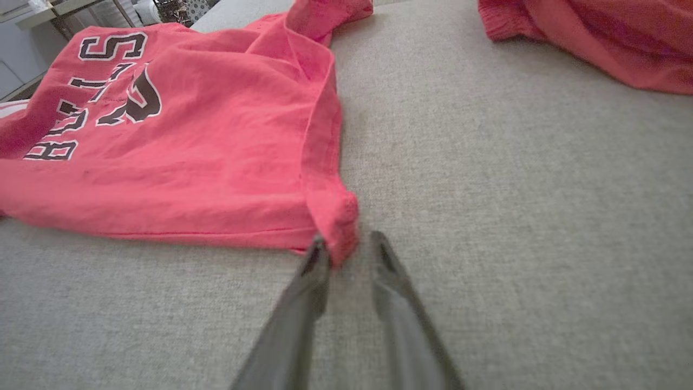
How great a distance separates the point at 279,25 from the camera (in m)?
0.164

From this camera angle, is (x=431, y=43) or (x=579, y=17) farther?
(x=431, y=43)

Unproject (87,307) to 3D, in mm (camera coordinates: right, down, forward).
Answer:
(-115, 40, 114)

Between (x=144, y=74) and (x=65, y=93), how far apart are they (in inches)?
5.51

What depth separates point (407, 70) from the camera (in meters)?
0.172

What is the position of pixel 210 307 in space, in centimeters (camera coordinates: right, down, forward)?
(-5.4, 3.5, 10.4)

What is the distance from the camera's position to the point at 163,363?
97 millimetres

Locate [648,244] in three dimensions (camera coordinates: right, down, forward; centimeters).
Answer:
(10.3, 0.9, 8.7)

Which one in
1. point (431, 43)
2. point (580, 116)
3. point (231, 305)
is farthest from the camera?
point (431, 43)

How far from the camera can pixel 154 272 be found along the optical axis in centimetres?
11.7

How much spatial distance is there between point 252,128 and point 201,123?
44 millimetres

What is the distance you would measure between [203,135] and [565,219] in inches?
7.05

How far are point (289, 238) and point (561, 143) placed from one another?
12.5 cm

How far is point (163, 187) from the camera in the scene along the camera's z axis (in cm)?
13.1

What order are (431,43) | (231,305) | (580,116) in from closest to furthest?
(231,305), (580,116), (431,43)

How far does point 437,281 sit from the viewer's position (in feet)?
0.308

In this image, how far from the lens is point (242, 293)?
0.105m

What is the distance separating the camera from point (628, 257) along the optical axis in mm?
86

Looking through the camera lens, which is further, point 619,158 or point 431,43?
point 431,43

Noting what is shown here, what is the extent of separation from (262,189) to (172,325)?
6.5 cm

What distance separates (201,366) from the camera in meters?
0.094

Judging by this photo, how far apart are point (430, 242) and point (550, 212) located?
0.154ft

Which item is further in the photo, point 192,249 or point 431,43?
point 431,43
